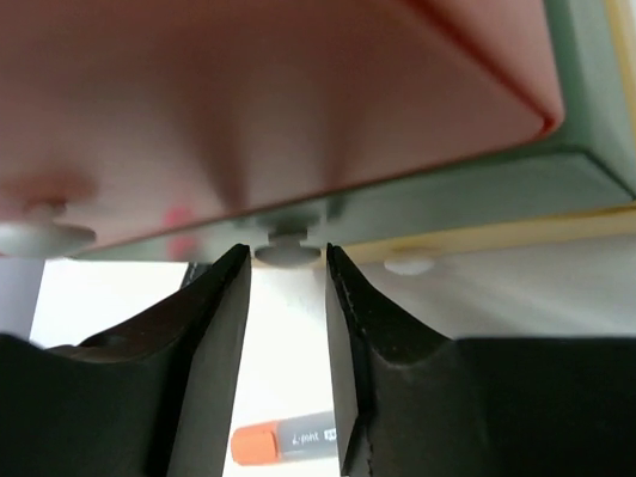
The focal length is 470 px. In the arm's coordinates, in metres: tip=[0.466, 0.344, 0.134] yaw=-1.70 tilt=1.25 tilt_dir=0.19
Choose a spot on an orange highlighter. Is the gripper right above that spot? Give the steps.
Orange highlighter: pixel (300, 438)
Where the gripper would land: (287, 257)
Gap right in the picture ≈ -0.094 m (measured parallel to the ground, though from here the point appears right of the landing spot)
Gap up in the picture ≈ -0.085 m
Picture right, in the arm's axes = (cos(yaw), sin(yaw)) = (cos(-1.70), sin(-1.70)) = (-0.129, -0.992)
Picture up, in the arm's axes = (-sin(yaw), cos(yaw)) = (0.992, -0.129)
Move = gap right × picture right + gap up × picture up = -0.094 × (-0.129, -0.992) + (-0.085) × (0.992, -0.129) = (-0.072, 0.104) m
New position = tip + move = (0.466, 0.344) + (-0.072, 0.104) = (0.394, 0.448) m
Distance to move = √((-0.072)² + 0.104²) = 0.126 m
Lined up (within 0.02 m)? 0.126 ≥ 0.02, so no
